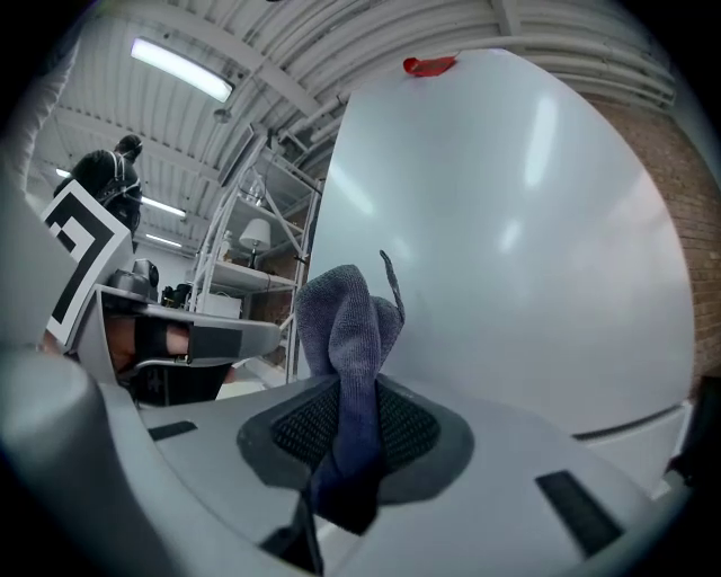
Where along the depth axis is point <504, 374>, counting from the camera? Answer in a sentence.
The camera is 10.4 cm from point <504, 374>.

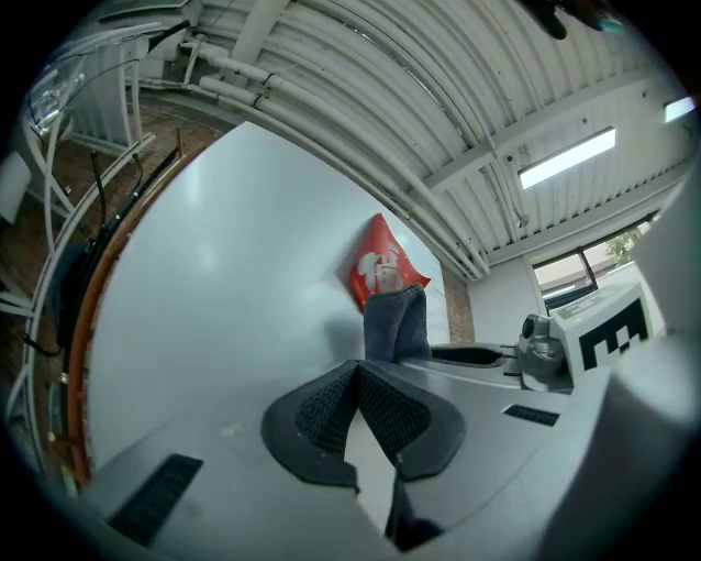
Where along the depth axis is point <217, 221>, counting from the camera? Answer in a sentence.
The camera is 12.1 cm from point <217, 221>.

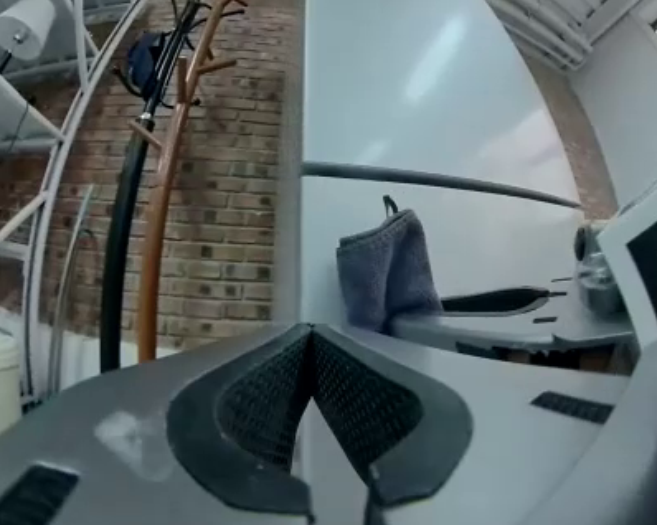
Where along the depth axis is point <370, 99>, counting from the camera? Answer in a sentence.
The camera is 22.6 cm from point <370, 99>.

